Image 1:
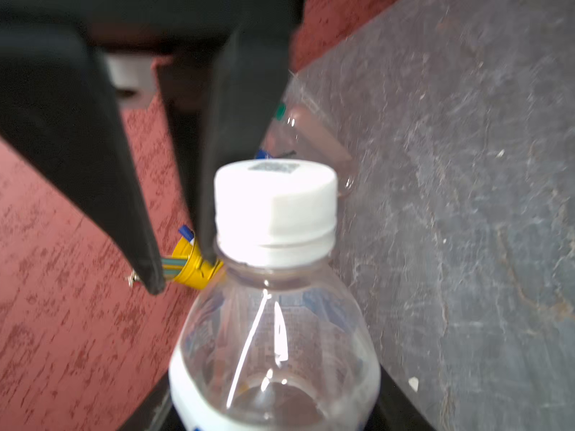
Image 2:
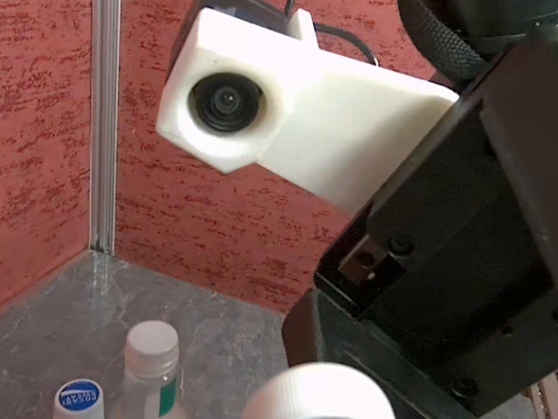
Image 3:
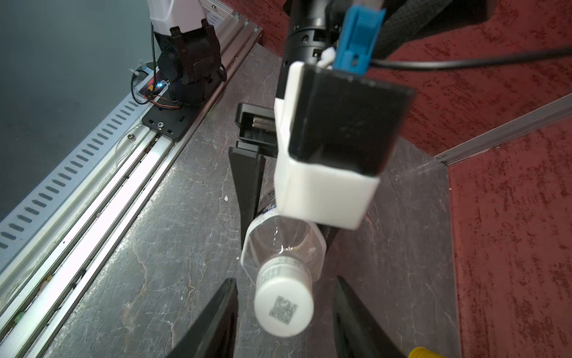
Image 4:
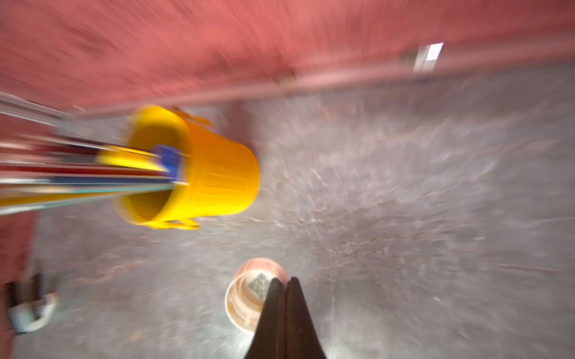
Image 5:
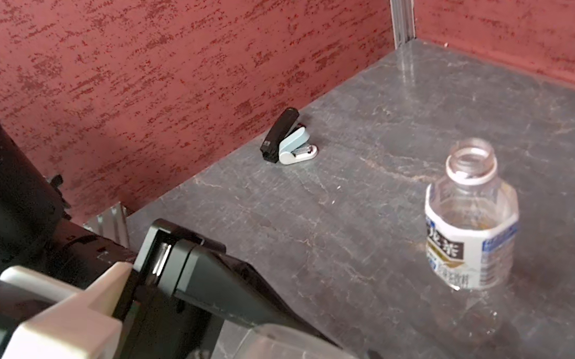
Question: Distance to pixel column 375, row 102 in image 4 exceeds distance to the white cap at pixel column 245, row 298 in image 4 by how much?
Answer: Approximately 137 mm.

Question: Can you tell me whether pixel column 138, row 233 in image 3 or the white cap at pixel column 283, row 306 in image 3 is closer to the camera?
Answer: The white cap at pixel column 283, row 306 in image 3.

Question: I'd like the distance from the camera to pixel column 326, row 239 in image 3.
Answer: Approximately 149 mm.

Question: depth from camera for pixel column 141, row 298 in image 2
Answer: Approximately 790 mm.

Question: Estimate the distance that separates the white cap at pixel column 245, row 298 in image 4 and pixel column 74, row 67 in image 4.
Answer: Approximately 420 mm.

